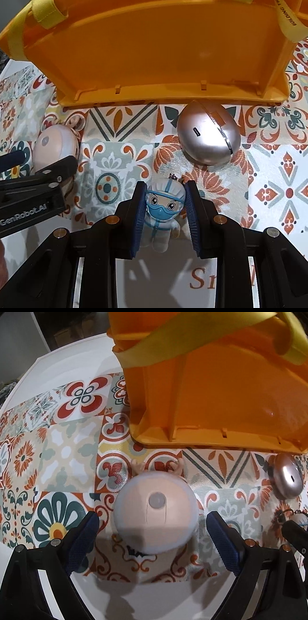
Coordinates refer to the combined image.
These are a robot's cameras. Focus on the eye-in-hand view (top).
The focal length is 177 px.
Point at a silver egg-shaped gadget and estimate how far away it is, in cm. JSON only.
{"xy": [207, 135], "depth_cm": 14.1}
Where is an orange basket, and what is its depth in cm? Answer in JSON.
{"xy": [163, 45], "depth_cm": 12.6}
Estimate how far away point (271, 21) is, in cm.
8.1
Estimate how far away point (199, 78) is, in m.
0.168
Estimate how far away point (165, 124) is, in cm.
18.4
